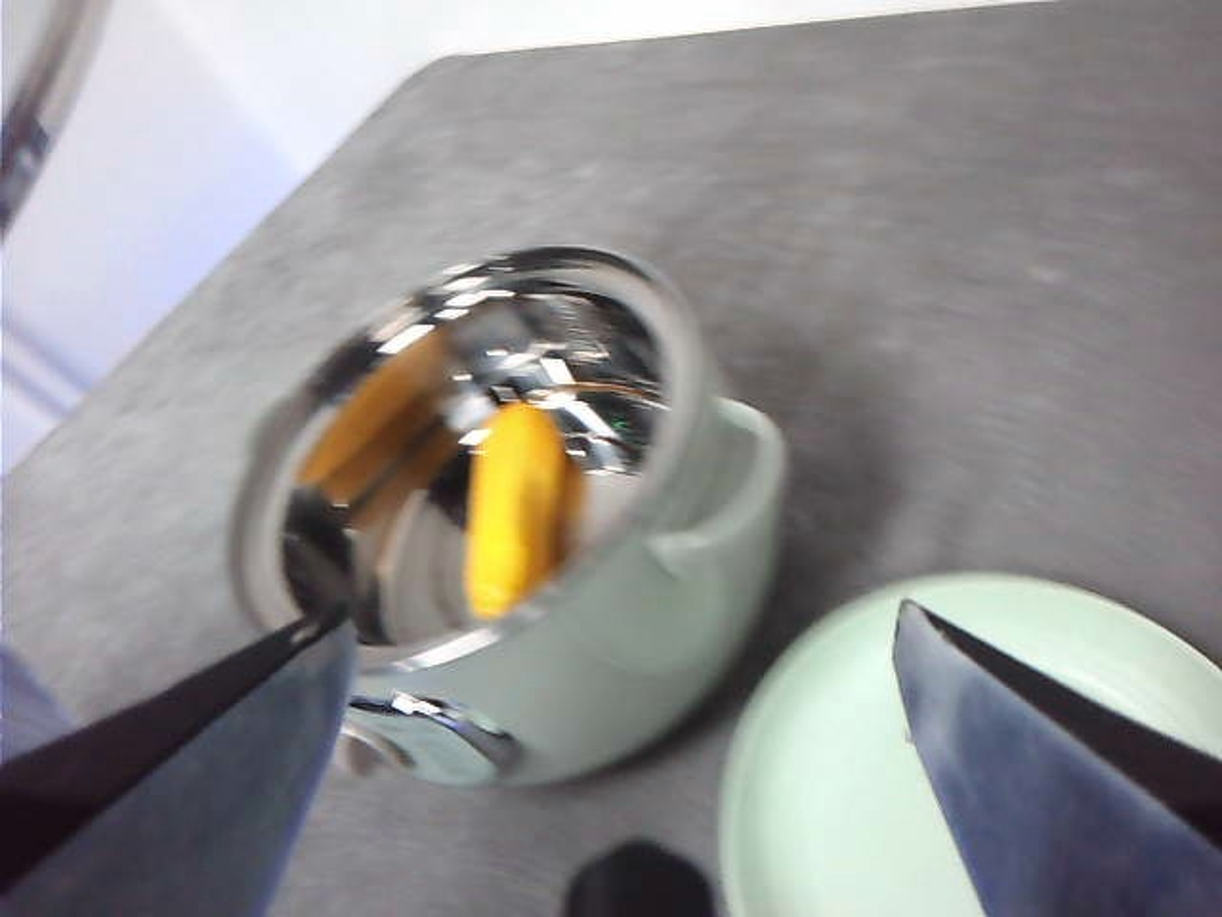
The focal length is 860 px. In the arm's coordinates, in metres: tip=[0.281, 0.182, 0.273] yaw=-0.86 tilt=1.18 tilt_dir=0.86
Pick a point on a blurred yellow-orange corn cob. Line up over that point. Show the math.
Blurred yellow-orange corn cob: pixel (518, 505)
Spot straight below the gripper: below the image
Error right in the image ≈ -0.113 m
Error up in the image ≈ 0.198 m
Image right, in the arm's axes = (cos(yaw), sin(yaw)) = (cos(-0.86), sin(-0.86)) = (0.652, -0.758)
Image up, in the arm's axes = (-sin(yaw), cos(yaw)) = (0.758, 0.652)
Move = error right * image right + error up * image up = -0.113 * (0.652, -0.758) + 0.198 * (0.758, 0.652) = (0.076, 0.215) m
New position = tip + move = (0.281, 0.182) + (0.076, 0.215) = (0.357, 0.397) m
Distance to move = sqrt(0.076^2 + 0.215^2) = 0.228 m
Already lined up (within 0.02 m)? 0.228 >= 0.02, so no
